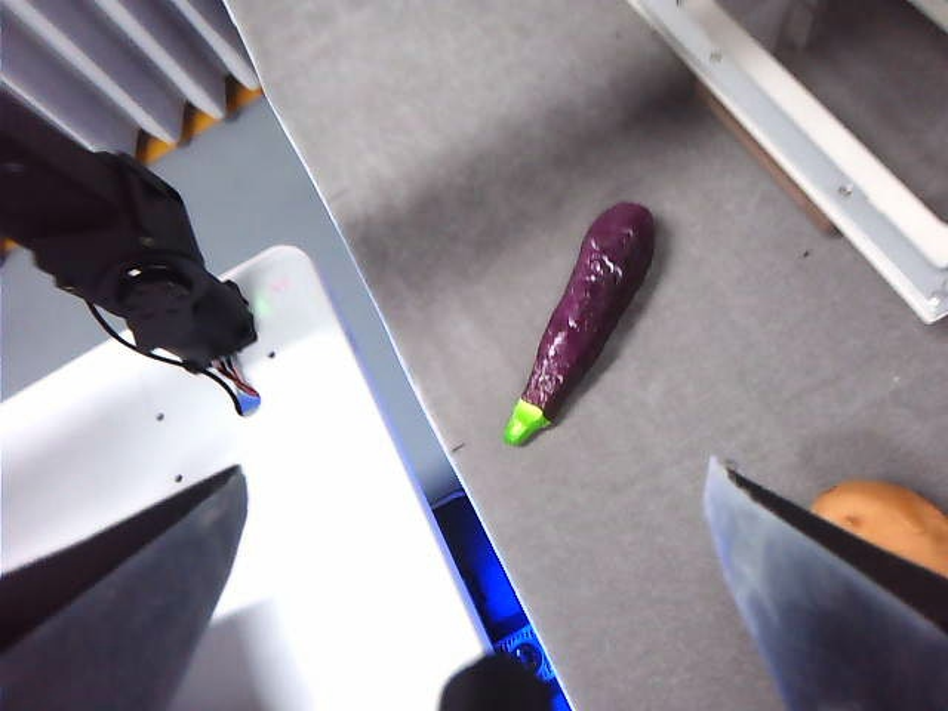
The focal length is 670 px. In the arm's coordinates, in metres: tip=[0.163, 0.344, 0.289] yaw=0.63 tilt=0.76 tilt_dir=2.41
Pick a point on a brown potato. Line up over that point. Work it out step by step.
Brown potato: pixel (886, 514)
Going straight down, the gripper lands at: (574, 568)
Gap right in the picture ~ 0.149 m
Gap up in the picture ~ 0.020 m
Picture right, in the arm's axes = (cos(yaw), sin(yaw)) = (cos(0.63), sin(0.63)) = (0.808, 0.589)
Picture up, in the arm's axes = (-sin(yaw), cos(yaw)) = (-0.589, 0.808)
Move = gap right * picture right + gap up * picture up = 0.149 * (0.808, 0.589) + 0.020 * (-0.589, 0.808) = (0.109, 0.104) m
New position = tip + move = (0.163, 0.344) + (0.109, 0.104) = (0.272, 0.448) m
Distance to move = sqrt(0.109**2 + 0.104**2) = 0.151 m
Lined up before moving (within 0.02 m)? 0.151 >= 0.02, so no
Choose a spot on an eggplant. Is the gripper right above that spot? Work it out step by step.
Eggplant: pixel (616, 251)
Going straight down, the gripper lands at: (574, 568)
Gap right in the picture ~ 0.036 m
Gap up in the picture ~ 0.179 m
Picture right, in the arm's axes = (cos(yaw), sin(yaw)) = (cos(0.63), sin(0.63)) = (0.808, 0.589)
Picture up, in the arm's axes = (-sin(yaw), cos(yaw)) = (-0.589, 0.808)
Move = gap right * picture right + gap up * picture up = 0.036 * (0.808, 0.589) + 0.179 * (-0.589, 0.808) = (-0.076, 0.166) m
New position = tip + move = (0.163, 0.344) + (-0.076, 0.166) = (0.087, 0.510) m
Distance to move = sqrt((-0.076)**2 + 0.166**2) = 0.183 m
Lined up (within 0.02 m)? 0.183 >= 0.02, so no
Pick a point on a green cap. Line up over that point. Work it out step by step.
Green cap: pixel (528, 421)
Going straight down, the gripper lands at: (574, 568)
Gap right in the picture ~ -0.024 m
Gap up in the picture ~ 0.083 m
Picture right, in the arm's axes = (cos(yaw), sin(yaw)) = (cos(0.63), sin(0.63)) = (0.808, 0.589)
Picture up, in the arm's axes = (-sin(yaw), cos(yaw)) = (-0.589, 0.808)
Move = gap right * picture right + gap up * picture up = -0.024 * (0.808, 0.589) + 0.083 * (-0.589, 0.808) = (-0.068, 0.053) m
New position = tip + move = (0.163, 0.344) + (-0.068, 0.053) = (0.095, 0.397) m
Distance to move = sqrt((-0.068)**2 + 0.053**2) = 0.086 m
Lined up before moving (within 0.02 m)? 0.086 >= 0.02, so no
